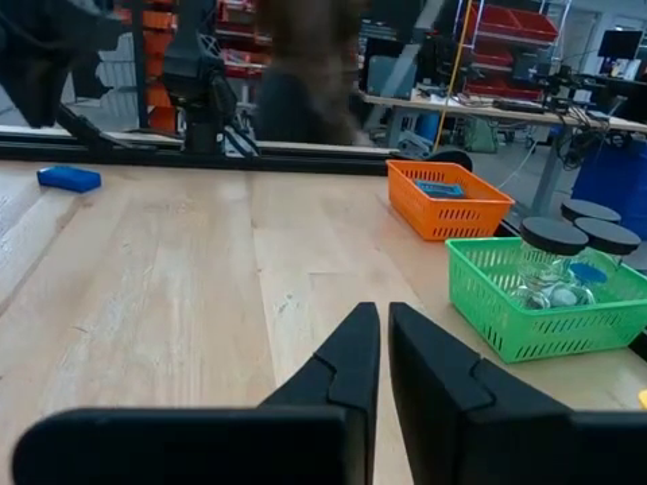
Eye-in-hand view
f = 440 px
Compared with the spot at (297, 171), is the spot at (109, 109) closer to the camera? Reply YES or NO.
NO.
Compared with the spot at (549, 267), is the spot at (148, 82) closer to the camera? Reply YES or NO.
NO.
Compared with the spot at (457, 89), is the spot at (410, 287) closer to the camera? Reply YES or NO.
YES.
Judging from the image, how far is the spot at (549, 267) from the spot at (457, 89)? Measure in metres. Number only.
2.36
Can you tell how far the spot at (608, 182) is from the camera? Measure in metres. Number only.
2.48
